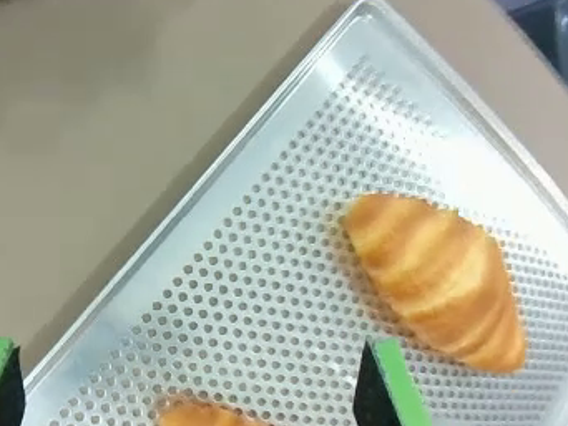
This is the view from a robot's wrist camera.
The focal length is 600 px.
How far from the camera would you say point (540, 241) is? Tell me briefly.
Its depth is about 15.3 inches.
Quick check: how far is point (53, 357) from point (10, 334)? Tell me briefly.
approx 1.0 inches
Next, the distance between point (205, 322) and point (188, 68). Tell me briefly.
Around 5.3 inches.
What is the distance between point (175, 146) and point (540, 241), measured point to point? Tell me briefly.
Approximately 9.9 inches.
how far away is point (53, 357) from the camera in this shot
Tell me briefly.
That's 10.8 inches.
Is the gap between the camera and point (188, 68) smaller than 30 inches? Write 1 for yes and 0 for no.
1
